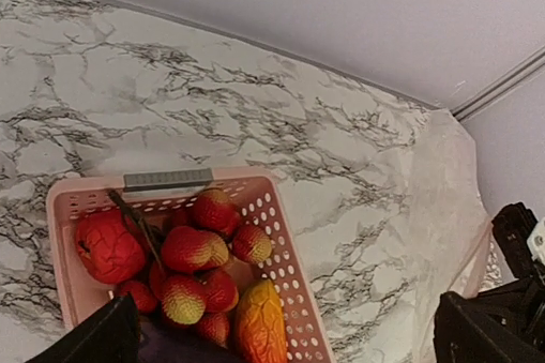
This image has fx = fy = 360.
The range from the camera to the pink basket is 0.30 m.
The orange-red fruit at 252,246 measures 0.04 m across.
